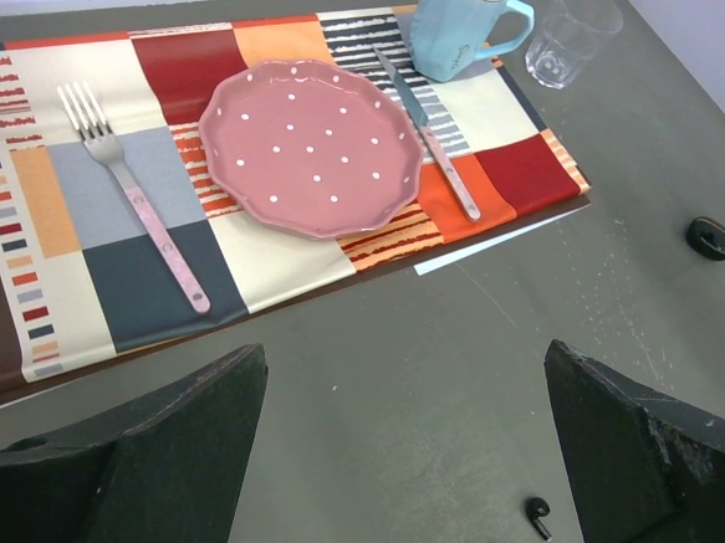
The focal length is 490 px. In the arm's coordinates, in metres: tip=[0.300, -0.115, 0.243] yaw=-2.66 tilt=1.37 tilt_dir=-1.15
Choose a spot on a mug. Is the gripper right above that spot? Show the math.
Mug: pixel (450, 26)
Where the gripper would land: (318, 467)
Gap right in the image ≈ 0.083 m
Gap up in the image ≈ 0.398 m
Image right, in the arm's axes = (cos(yaw), sin(yaw)) = (cos(-2.66), sin(-2.66)) = (-0.886, -0.463)
Image up, in the arm's axes = (-sin(yaw), cos(yaw)) = (0.463, -0.886)
Move = gap right × image right + gap up × image up = 0.083 × (-0.886, -0.463) + 0.398 × (0.463, -0.886) = (0.111, -0.391) m
Target = tip + move = (0.300, -0.115) + (0.111, -0.391) = (0.411, -0.506) m
Distance to move = √(0.111² + (-0.391)²) = 0.406 m
Lined up (within 0.02 m)? 0.406 ≥ 0.02, so no
